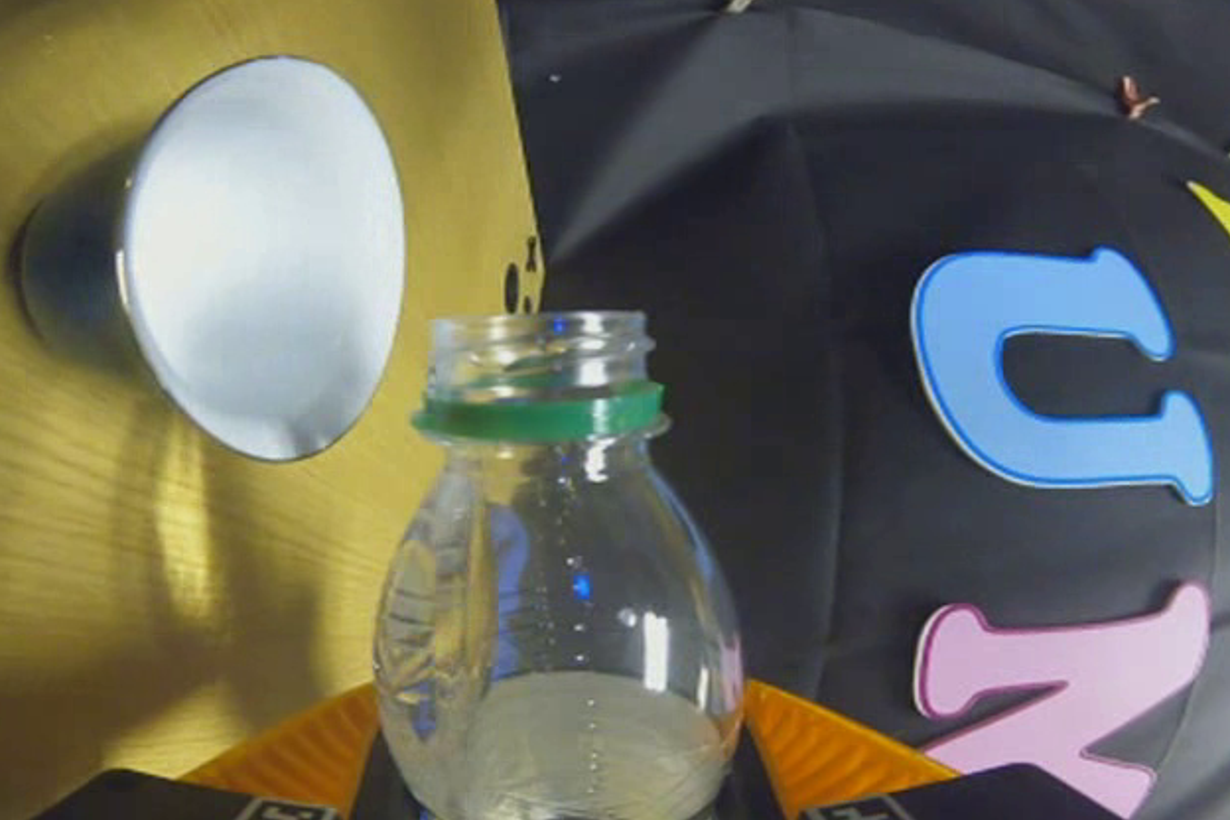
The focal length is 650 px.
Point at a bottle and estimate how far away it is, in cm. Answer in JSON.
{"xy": [556, 659], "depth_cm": 9.0}
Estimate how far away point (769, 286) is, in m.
0.605
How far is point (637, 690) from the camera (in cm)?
9.1
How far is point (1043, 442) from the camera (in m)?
0.425
